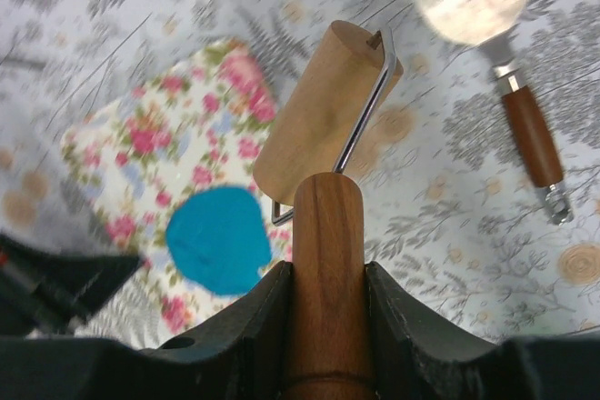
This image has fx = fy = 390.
Question: Sliding the wooden roller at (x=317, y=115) away from the brown wooden handle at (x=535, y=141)? Push it left or right, as the camera sees it?
Answer: left

Question: When rendering a z-buffer whose values increase with distance from the camera, which has the larger value, the wooden roller or the brown wooden handle?
Answer: the brown wooden handle

Question: Moving leftward in the image from the brown wooden handle, is the gripper heading toward or away from the wooden roller?
Answer: toward

Question: In a depth map where nearer surfaces are rendered brighter, which of the wooden roller or the brown wooden handle would appear brighter?
Answer: the wooden roller

